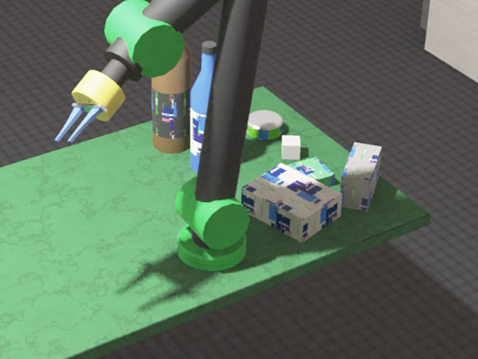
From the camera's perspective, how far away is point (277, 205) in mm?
2603

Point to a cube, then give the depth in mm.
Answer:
(290, 147), 2835 mm

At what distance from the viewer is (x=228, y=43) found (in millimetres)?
2296

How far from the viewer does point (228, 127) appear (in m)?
2.37

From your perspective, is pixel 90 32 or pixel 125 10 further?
pixel 90 32

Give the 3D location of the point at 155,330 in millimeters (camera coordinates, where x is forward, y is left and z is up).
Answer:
(2391, 156, -284)

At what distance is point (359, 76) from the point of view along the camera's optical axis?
15.318 ft

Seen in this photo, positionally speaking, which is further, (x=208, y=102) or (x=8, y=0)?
(x=8, y=0)

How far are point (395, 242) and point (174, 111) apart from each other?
124.5cm

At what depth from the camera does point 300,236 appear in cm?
259.1

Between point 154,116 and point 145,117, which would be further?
point 145,117

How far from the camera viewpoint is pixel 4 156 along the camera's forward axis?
13.688 ft

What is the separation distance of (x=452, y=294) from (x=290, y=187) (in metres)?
1.14

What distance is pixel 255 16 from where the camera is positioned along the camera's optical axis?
7.446 feet

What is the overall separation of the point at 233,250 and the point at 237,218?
7.4 centimetres

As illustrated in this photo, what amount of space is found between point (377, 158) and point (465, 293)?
3.438 feet

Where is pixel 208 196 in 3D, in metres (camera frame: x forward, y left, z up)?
(2.452, 0.060, -0.032)

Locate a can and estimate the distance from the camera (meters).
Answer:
(264, 125), 2.906 meters

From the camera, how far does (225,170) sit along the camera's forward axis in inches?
95.31
